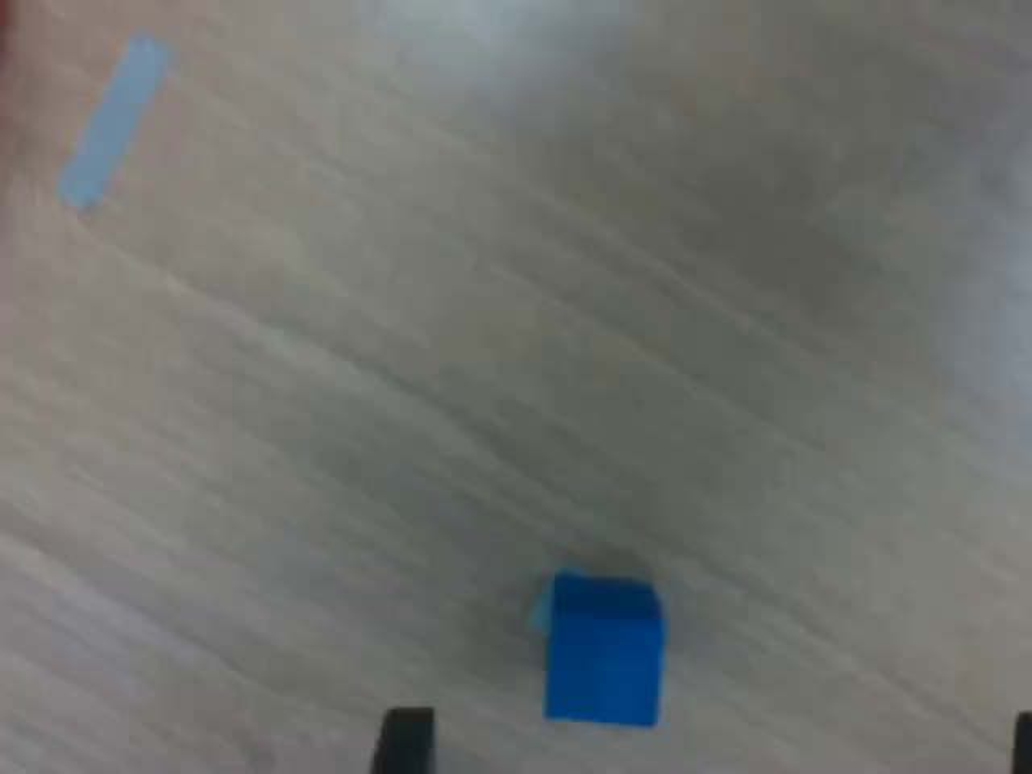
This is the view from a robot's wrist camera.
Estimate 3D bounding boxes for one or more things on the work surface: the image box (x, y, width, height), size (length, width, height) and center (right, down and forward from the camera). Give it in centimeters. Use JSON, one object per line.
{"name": "blue cube", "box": [545, 572, 119, 154], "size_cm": [2.7, 2.5, 2.6], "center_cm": [2.0, 6.1, 23.4]}

